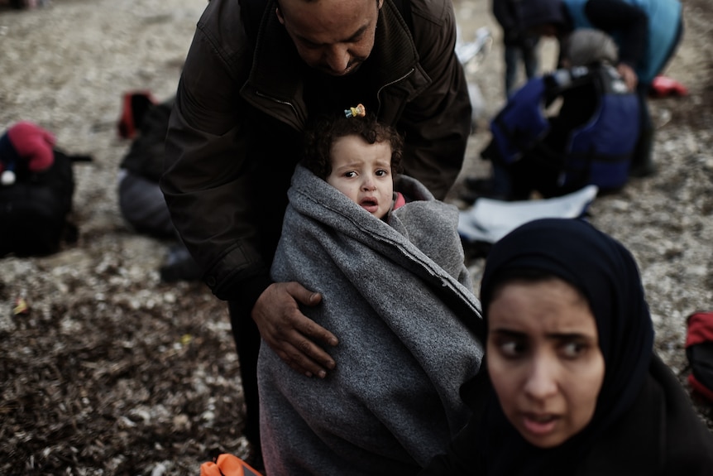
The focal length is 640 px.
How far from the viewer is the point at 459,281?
2033mm

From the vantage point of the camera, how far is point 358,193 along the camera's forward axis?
2025 millimetres

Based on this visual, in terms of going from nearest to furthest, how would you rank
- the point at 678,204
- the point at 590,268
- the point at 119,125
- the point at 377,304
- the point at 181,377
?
the point at 590,268
the point at 377,304
the point at 181,377
the point at 678,204
the point at 119,125

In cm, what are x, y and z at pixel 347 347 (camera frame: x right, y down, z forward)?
(-3, 32, 185)

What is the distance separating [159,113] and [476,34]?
6326 mm

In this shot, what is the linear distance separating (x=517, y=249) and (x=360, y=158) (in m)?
0.84

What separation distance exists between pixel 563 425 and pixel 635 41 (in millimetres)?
5330

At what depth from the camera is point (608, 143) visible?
5250 millimetres

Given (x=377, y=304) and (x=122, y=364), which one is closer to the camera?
(x=377, y=304)

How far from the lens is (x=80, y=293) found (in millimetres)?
4336

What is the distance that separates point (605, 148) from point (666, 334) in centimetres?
207

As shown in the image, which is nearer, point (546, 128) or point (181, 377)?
point (181, 377)

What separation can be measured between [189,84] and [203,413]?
6.56 ft

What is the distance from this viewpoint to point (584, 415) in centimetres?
127

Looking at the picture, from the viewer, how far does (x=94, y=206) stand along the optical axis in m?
5.66

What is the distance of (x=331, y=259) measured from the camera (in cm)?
191

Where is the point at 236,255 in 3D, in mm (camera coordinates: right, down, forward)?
(-395, 57, 2086)

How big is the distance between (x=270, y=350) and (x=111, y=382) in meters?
1.86

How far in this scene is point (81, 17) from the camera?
1069 cm

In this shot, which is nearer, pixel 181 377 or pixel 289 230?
pixel 289 230

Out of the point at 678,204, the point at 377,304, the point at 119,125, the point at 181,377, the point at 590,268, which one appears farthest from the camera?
the point at 119,125

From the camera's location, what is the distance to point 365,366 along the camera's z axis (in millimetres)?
1831

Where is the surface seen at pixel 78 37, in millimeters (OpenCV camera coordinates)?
(-4294, -3088, 9812)
